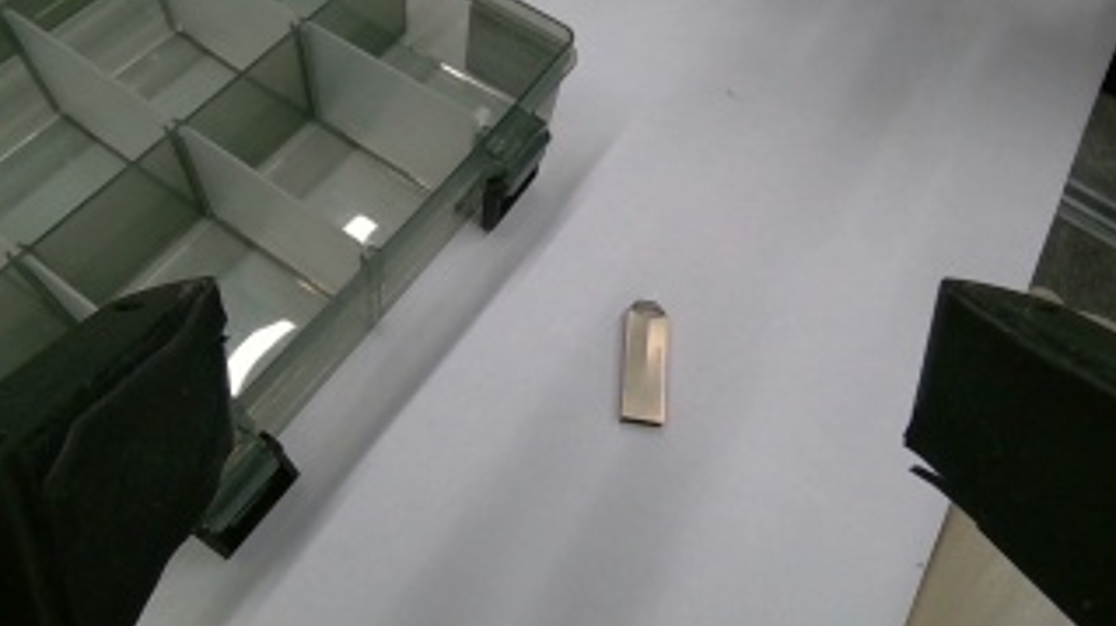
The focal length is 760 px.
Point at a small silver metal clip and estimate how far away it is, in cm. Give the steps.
Position in the image: (645, 323)
Endpoints: (643, 302), (643, 421)
Size in the image = 421 - 302 = 119 px
Real size ~ 3.7 cm
Distance = focal length * real size / size in the image = 760 * 3.7 / 119 = 23.6 cm
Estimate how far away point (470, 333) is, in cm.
22.4
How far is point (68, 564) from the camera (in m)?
0.063
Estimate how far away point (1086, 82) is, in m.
0.313
